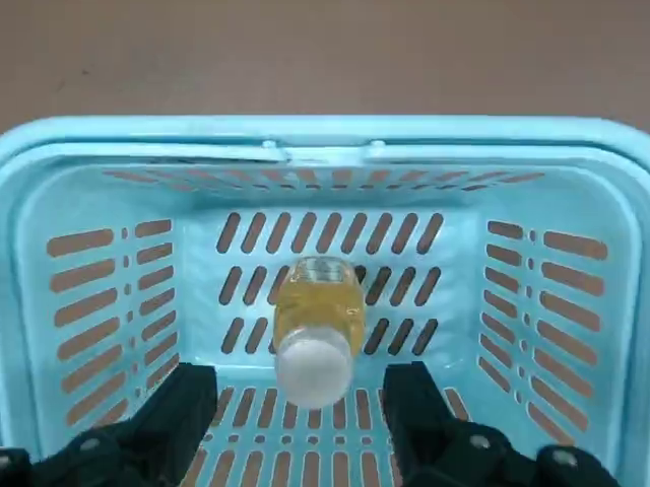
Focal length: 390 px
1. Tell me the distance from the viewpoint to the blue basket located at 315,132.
The blue basket located at 315,132 sits about 0.158 m away.
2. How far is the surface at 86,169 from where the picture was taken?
Roughly 0.179 m from the viewpoint.
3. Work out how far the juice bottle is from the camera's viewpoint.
0.213 m.
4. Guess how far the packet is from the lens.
I don't see any packet in this image.
